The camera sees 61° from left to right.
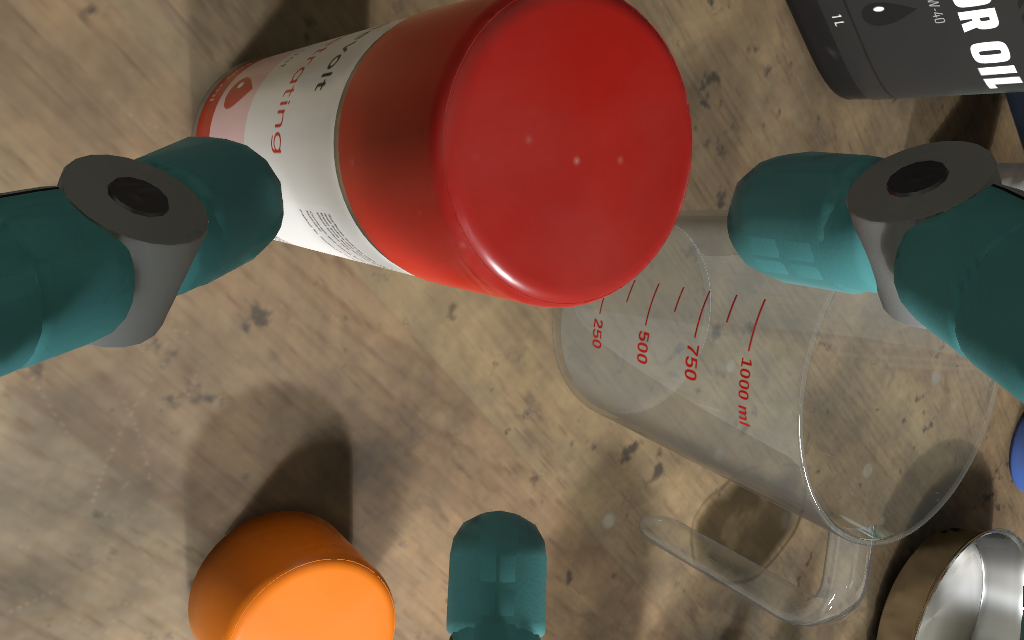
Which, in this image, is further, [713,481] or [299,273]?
[713,481]

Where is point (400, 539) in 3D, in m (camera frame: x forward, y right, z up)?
(0.367, -0.047, -0.093)

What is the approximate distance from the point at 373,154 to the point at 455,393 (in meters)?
0.206

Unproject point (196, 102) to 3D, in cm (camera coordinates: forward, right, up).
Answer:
(29.4, -10.7, 7.4)

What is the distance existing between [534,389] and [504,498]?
5.2 cm

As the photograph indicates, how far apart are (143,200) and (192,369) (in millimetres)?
202

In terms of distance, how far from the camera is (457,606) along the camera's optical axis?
0.601 ft

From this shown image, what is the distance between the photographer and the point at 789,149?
18.19 inches

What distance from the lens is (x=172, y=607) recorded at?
317 mm

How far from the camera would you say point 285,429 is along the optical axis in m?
0.330

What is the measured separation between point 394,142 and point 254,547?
197 mm

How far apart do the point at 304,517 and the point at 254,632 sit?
0.054 m

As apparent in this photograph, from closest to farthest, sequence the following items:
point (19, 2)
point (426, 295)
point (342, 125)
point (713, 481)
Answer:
point (342, 125) → point (19, 2) → point (426, 295) → point (713, 481)

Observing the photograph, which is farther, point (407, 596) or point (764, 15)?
point (764, 15)

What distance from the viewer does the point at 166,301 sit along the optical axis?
0.408 ft

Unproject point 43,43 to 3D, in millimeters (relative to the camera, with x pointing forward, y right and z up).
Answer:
(267, -145, 85)

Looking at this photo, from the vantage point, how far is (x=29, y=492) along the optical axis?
0.934 feet

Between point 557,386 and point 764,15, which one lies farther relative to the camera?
point 764,15

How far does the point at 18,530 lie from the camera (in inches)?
11.21

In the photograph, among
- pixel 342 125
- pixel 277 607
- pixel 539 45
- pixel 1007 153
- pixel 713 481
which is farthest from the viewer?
pixel 1007 153

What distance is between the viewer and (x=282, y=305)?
0.322m

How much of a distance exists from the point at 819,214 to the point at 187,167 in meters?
0.095

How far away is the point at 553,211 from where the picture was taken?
0.167m
